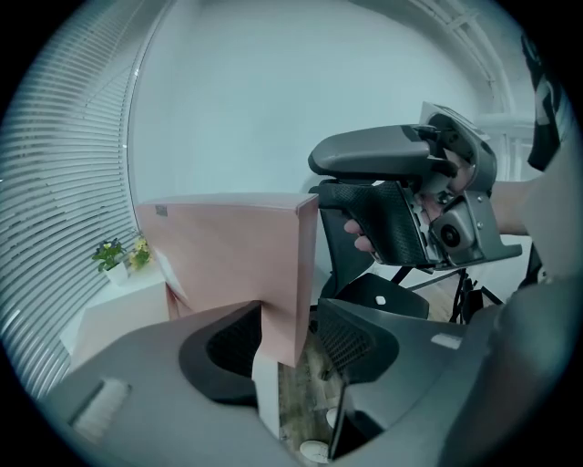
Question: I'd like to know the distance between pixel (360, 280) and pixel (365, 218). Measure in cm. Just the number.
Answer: 84.9

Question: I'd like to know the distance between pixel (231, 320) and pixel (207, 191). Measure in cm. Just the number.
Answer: 79.6

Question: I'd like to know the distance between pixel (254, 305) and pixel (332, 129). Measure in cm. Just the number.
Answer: 83.8

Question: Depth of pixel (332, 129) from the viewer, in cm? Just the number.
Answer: 62.5

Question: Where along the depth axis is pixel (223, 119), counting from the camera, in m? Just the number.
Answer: 0.548

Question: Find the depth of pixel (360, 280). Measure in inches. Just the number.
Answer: 32.0

